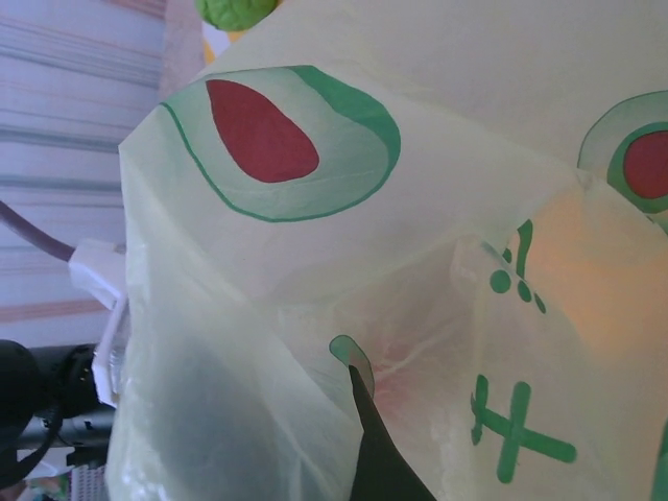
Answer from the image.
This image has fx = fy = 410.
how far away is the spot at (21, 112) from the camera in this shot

585mm.

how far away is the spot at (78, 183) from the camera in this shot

661mm.

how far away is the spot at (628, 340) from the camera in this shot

164mm.

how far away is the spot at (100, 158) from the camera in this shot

664mm.

